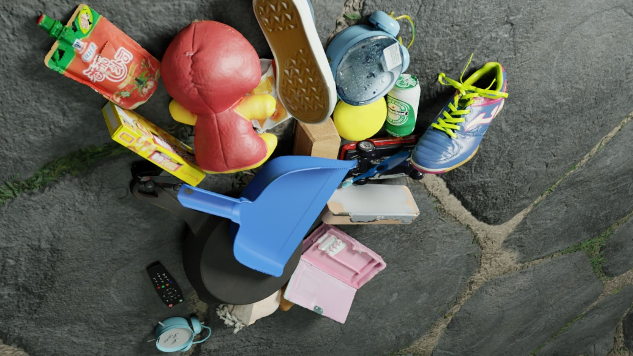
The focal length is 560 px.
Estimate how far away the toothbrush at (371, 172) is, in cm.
97.6
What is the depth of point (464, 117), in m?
0.899
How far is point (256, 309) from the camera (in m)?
1.067
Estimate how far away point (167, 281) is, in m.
1.018
